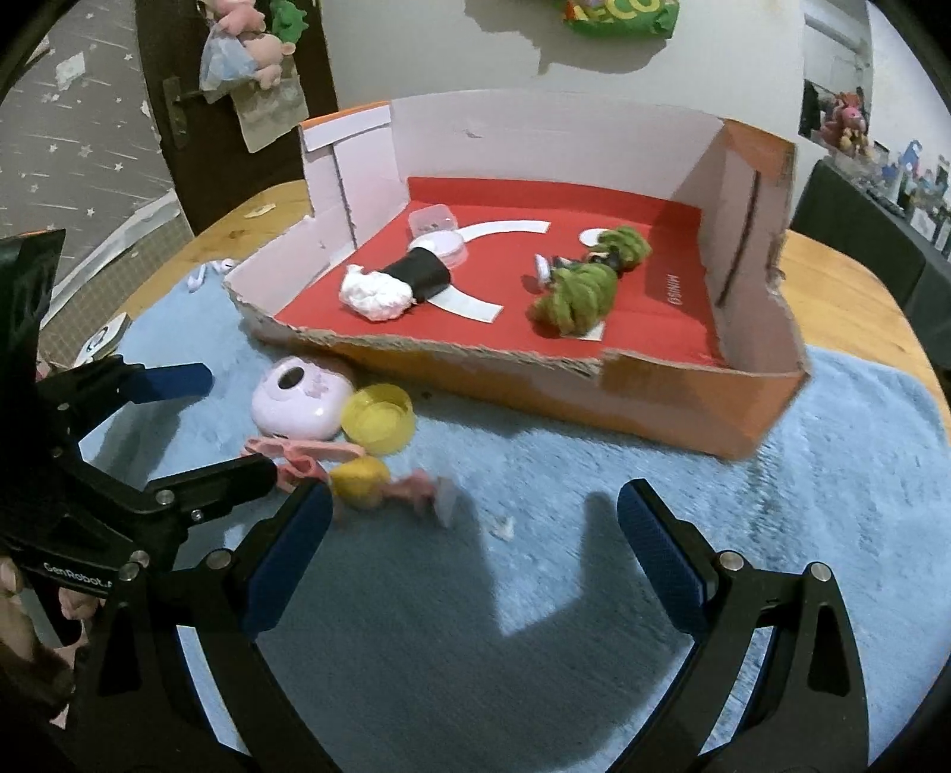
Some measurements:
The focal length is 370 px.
- How wide should I open the fingers to get around the yellow cap at pixel [378, 420]? Report lengths in centimeters. Leave out the unit.
= 3.0
- Identify whichever of the box at pixel [533, 151] and the blue towel at pixel [424, 648] lies farther from the camera.
= box
